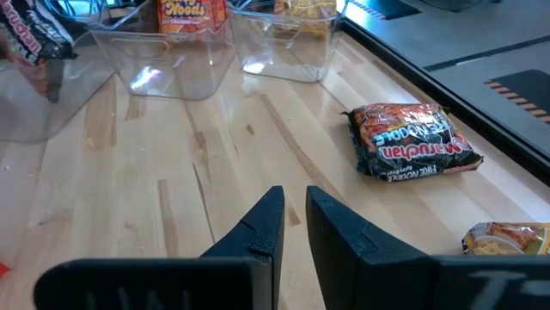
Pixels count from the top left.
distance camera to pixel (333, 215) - 3.2in
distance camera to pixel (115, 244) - 10.6in
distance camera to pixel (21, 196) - 12.2in
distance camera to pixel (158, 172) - 13.0in
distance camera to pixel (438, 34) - 92.7in
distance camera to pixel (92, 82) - 18.4in
